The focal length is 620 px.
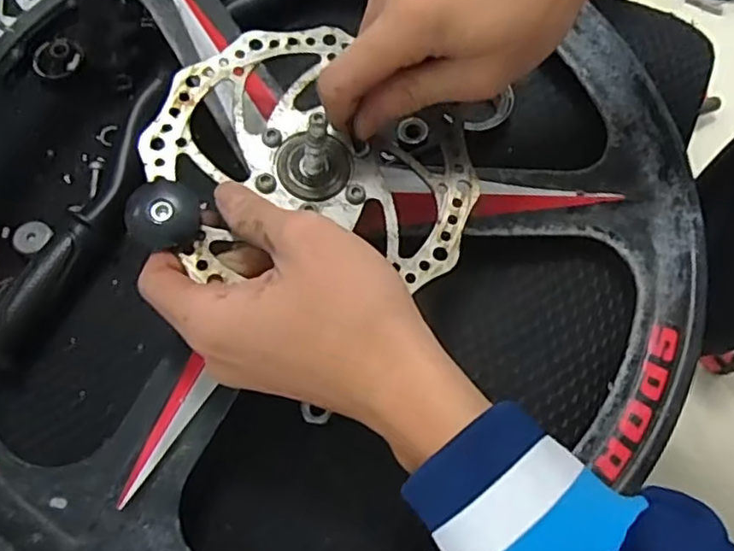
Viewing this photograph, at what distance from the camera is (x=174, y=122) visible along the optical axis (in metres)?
0.289

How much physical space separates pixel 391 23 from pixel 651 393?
0.699 ft

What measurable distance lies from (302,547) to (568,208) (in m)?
0.220

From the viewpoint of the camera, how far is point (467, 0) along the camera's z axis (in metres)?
0.242

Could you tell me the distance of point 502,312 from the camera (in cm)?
33.4

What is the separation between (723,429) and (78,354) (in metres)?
0.782

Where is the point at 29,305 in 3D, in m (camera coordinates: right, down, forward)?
(-0.176, 0.016, 0.322)

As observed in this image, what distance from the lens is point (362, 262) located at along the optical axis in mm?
233

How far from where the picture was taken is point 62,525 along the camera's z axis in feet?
0.851

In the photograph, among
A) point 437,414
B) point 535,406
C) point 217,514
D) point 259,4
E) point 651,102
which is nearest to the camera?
point 437,414

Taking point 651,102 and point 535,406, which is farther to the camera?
point 651,102

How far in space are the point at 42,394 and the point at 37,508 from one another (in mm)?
80

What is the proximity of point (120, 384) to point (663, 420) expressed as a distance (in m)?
0.276

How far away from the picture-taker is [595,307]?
1.119ft

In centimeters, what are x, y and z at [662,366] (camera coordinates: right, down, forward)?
(14.7, 4.5, 31.1)

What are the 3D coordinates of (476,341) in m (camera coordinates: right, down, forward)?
(0.057, 0.034, 0.326)

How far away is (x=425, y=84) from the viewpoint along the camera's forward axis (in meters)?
0.270

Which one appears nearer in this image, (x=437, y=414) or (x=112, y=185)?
(x=437, y=414)

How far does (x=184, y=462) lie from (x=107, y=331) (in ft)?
0.350

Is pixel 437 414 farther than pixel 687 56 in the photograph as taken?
No

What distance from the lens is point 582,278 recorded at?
346 millimetres

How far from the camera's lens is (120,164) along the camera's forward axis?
1.209 feet

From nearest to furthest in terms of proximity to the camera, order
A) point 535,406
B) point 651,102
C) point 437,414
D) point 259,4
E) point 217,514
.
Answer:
point 437,414
point 217,514
point 535,406
point 651,102
point 259,4
